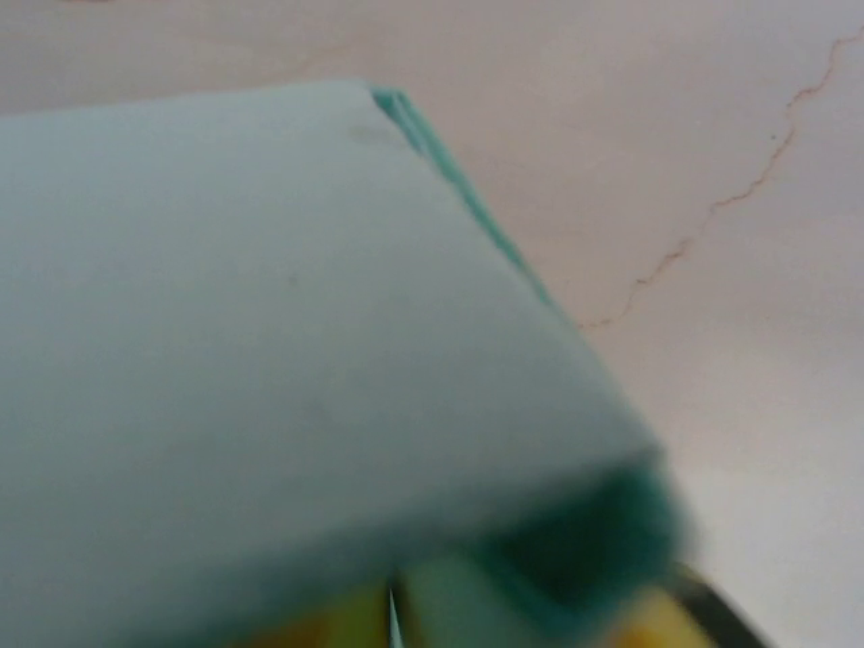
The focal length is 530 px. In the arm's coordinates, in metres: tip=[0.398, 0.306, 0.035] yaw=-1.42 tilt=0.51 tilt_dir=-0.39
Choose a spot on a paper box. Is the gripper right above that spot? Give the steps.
Paper box: at (270, 338)
Where the gripper would land: (437, 513)
Offset right in the image: about -0.029 m
Offset up in the image: about 0.032 m
Image right, in the arm's axes = (cos(yaw), sin(yaw)) = (cos(-1.42), sin(-1.42)) = (0.150, -0.989)
Image up, in the arm's axes = (-sin(yaw), cos(yaw)) = (0.989, 0.150)
Move = offset right * image right + offset up * image up = -0.029 * (0.150, -0.989) + 0.032 * (0.989, 0.150) = (0.027, 0.033) m
Target = tip + move = (0.398, 0.306) + (0.027, 0.033) = (0.425, 0.339) m
Distance to move = sqrt(0.027^2 + 0.033^2) = 0.043 m
Lined up (within 0.02 m)? 0.043 >= 0.02, so no
